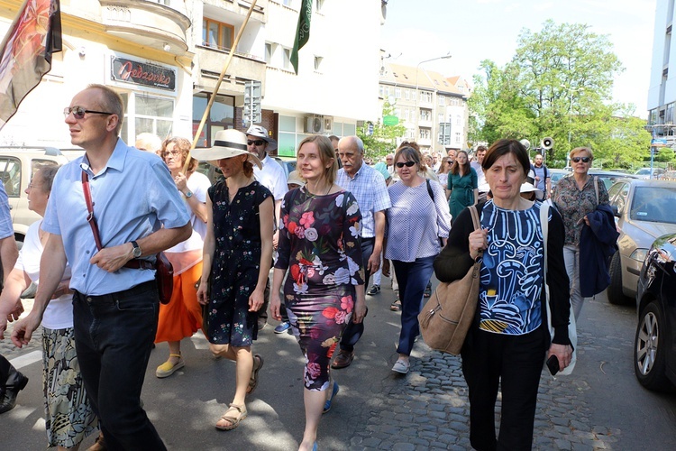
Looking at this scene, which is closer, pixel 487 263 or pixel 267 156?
pixel 487 263

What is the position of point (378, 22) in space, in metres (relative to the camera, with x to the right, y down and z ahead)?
(2.45, -12.43, 36.84)

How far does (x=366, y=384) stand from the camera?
188 inches

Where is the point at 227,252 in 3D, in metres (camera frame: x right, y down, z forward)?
(-0.75, 0.18, 4.10)

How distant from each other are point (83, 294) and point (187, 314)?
6.47 feet

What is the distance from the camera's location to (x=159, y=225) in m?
2.96

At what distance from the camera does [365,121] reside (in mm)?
37531

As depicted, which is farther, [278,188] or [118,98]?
[278,188]

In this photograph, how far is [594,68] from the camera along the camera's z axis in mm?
44875

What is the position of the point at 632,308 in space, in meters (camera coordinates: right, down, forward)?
(3.79, 1.07, 7.76)

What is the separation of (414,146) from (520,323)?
282 cm

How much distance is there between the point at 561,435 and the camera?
3.93 metres

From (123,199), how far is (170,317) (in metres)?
2.08

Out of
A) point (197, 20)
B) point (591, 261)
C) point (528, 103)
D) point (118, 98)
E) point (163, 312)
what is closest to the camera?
point (118, 98)

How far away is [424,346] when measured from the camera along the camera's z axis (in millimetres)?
5902

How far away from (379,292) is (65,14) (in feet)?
37.8

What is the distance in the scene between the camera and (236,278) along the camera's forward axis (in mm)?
4094

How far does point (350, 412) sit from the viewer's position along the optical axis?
4.21 metres

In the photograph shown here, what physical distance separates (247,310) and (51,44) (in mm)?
1997

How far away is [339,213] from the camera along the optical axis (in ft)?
11.8

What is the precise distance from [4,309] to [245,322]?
1.49 m

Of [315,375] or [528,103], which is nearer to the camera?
[315,375]

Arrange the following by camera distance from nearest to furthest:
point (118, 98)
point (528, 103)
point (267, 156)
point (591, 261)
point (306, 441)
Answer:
point (118, 98), point (306, 441), point (591, 261), point (267, 156), point (528, 103)
